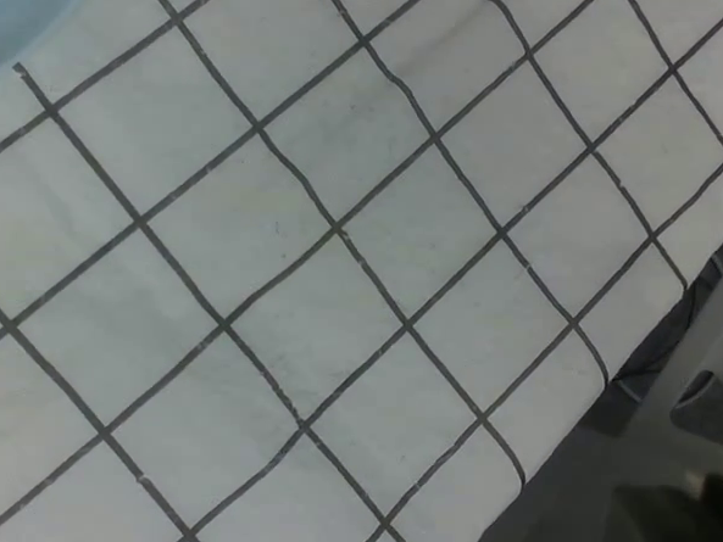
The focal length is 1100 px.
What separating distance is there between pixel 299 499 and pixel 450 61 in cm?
15.1

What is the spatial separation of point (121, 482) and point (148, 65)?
122mm

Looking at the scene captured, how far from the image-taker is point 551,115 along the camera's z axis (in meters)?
0.386

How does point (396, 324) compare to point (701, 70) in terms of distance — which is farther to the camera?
point (701, 70)

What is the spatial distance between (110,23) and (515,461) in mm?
189

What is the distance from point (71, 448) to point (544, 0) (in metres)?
0.220

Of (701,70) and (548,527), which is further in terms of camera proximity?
(548,527)

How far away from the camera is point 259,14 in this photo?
1.111 feet

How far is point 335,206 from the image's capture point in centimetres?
34.5

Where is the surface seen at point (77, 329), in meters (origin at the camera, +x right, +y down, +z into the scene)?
(-0.080, 0.016, 0.304)

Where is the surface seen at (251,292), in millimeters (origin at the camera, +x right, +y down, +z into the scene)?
(-33, 7, 329)

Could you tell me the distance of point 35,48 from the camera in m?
0.288

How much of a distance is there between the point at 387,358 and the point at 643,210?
0.381ft

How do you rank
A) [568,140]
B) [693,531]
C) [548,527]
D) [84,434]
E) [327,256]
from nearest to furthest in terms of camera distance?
[693,531]
[84,434]
[327,256]
[568,140]
[548,527]

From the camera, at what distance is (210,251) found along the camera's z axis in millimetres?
324

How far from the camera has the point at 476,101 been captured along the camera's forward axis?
1.219 ft

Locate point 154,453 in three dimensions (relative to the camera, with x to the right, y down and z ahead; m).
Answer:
(-0.059, 0.053, 0.311)

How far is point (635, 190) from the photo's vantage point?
15.74 inches

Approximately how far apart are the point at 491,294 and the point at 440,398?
0.040 m

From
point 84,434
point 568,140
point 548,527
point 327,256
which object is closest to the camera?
point 84,434

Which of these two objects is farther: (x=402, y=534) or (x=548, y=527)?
(x=548, y=527)

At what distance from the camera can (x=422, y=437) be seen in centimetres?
35.2

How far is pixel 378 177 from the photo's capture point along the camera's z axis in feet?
1.158
